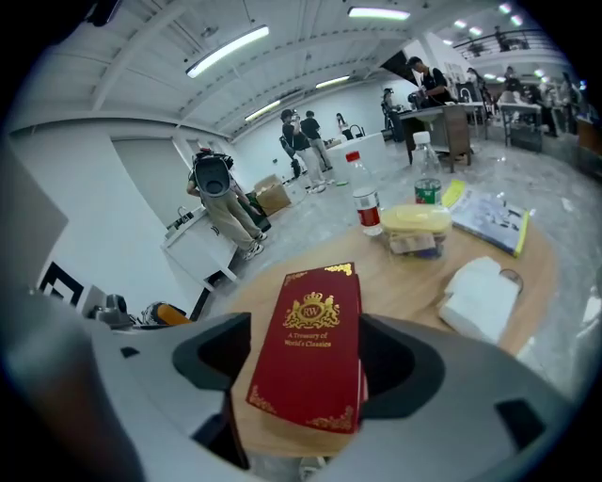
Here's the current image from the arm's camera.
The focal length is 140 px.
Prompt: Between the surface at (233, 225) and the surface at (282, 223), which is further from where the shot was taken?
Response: The surface at (282, 223).

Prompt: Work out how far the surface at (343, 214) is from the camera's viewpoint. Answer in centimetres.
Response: 147 cm.

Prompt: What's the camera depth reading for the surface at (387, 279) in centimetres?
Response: 26 cm.

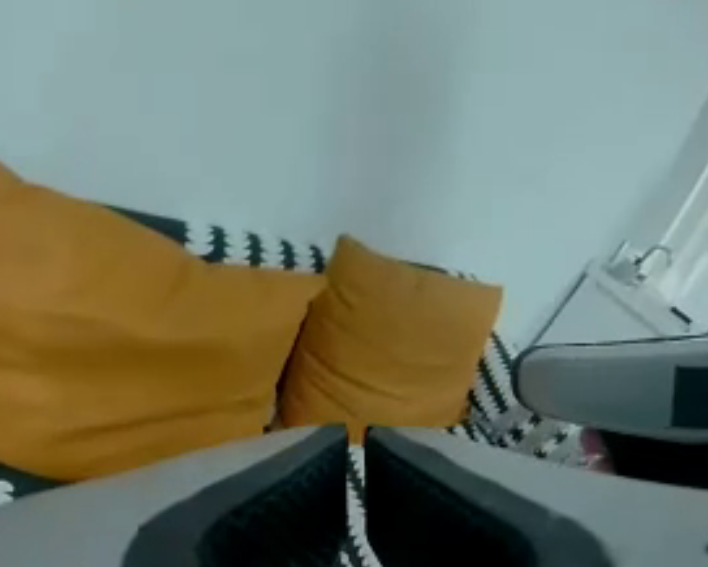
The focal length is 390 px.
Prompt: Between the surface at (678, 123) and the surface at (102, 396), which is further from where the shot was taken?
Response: The surface at (678, 123).

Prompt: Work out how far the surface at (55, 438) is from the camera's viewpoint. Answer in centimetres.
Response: 38 cm.

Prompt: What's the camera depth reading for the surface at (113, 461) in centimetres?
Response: 42 cm.

